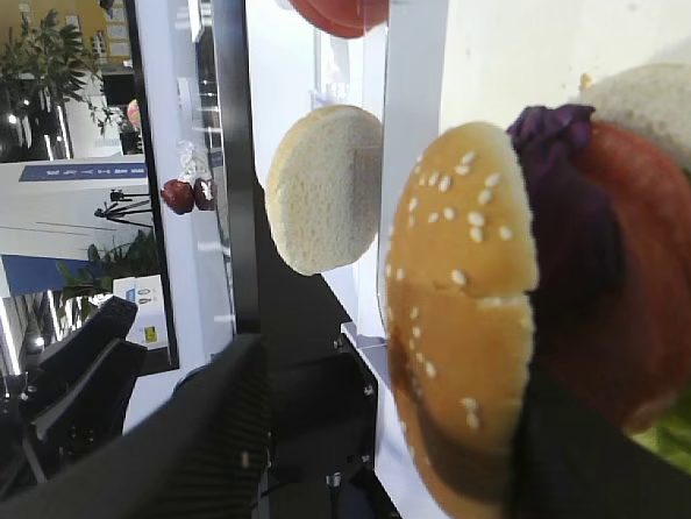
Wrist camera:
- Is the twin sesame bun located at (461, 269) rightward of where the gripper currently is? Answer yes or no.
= yes
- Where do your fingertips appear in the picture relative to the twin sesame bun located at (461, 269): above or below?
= below
